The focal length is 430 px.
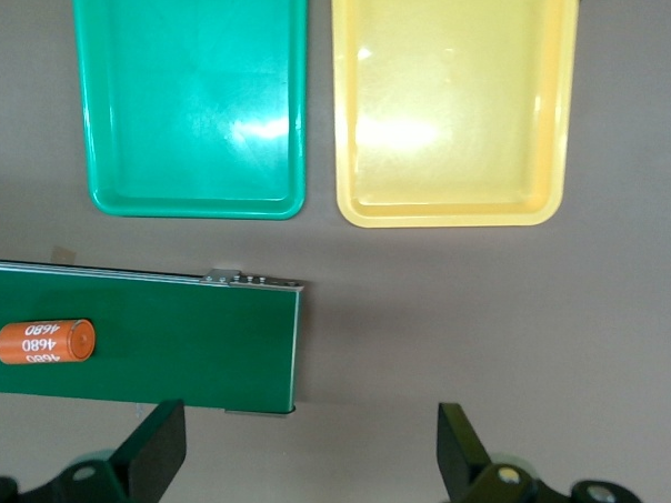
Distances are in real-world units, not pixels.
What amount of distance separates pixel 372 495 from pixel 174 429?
0.548 metres

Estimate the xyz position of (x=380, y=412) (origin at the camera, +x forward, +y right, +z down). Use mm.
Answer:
(575, 61, 218)

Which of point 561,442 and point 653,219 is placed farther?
point 561,442

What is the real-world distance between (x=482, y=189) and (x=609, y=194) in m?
0.158

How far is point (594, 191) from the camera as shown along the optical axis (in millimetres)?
521

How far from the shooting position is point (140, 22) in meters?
0.496

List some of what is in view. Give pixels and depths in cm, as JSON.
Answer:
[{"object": "yellow tray", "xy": [453, 100], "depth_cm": 50.6}]

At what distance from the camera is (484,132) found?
51.2 centimetres

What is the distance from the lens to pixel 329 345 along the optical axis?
22.03 inches

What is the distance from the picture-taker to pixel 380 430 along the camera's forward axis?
22.82 inches

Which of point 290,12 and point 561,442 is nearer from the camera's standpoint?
point 290,12

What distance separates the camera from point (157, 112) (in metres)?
0.513

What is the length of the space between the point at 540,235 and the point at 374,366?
0.269 metres

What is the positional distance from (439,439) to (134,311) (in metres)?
0.429

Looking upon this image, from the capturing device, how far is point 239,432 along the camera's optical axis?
0.583 metres

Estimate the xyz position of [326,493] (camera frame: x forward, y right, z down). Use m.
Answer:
(0.598, -0.013, 0.341)

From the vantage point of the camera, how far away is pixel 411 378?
0.566 meters

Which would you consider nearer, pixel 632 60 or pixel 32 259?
pixel 632 60
